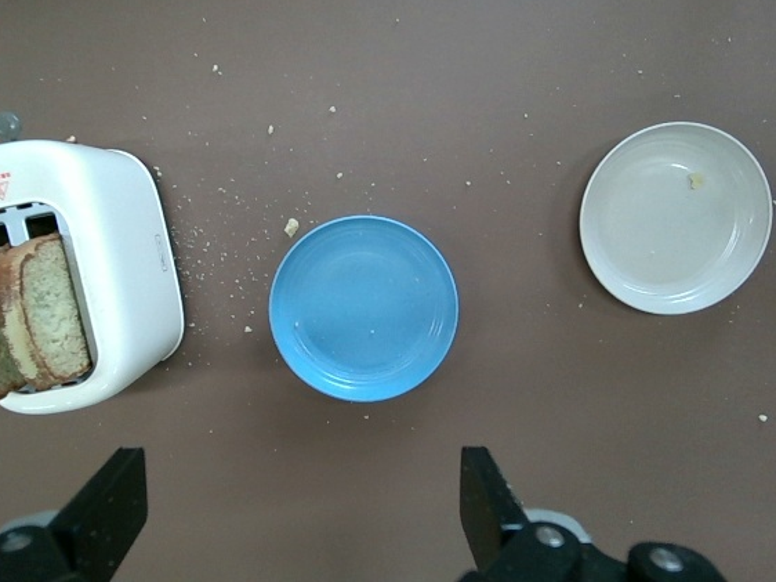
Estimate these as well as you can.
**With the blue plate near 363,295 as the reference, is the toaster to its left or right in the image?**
left

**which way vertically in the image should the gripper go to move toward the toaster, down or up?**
up

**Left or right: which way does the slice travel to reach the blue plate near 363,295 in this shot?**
right

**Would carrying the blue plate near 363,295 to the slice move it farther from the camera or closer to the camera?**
closer

